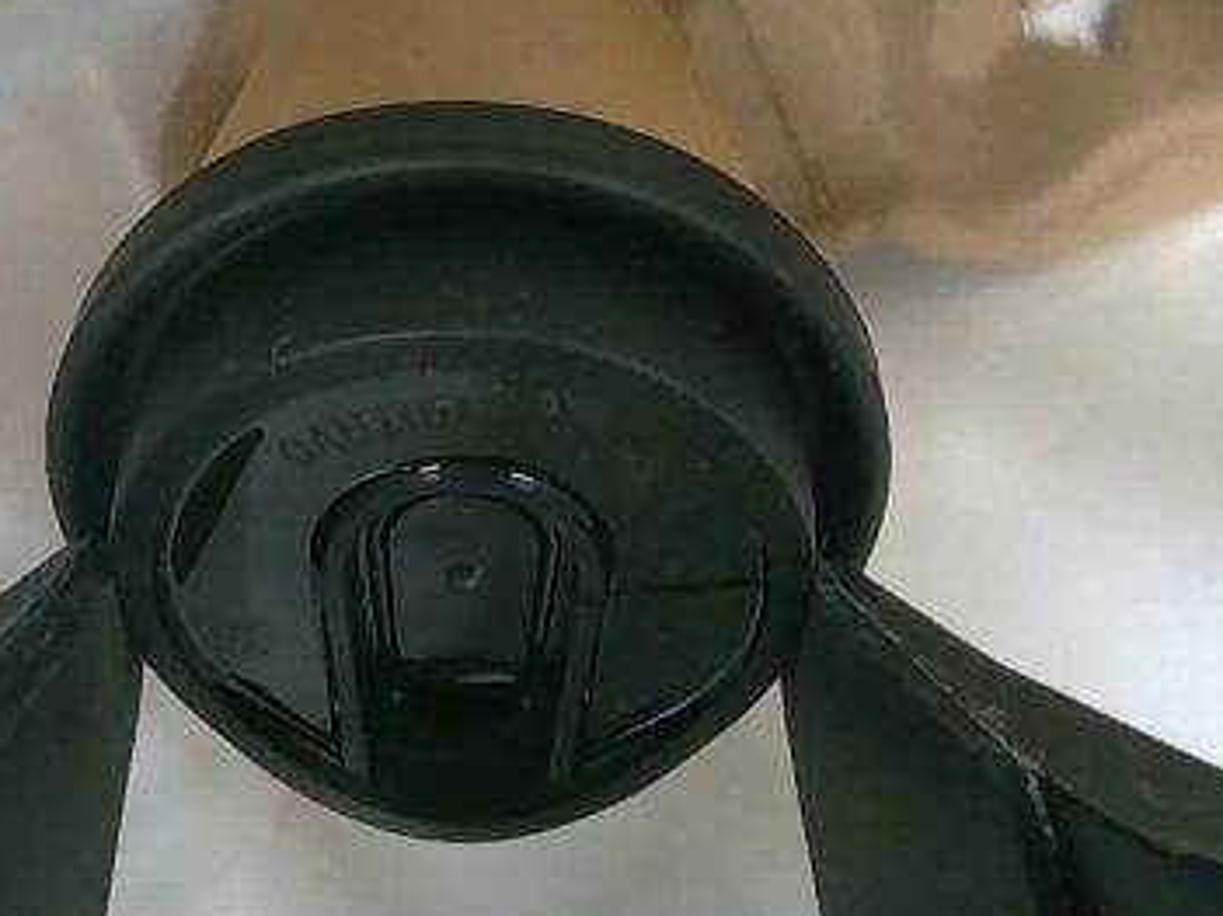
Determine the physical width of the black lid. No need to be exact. 0.08 m.
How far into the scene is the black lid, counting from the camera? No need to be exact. 0.13 m.
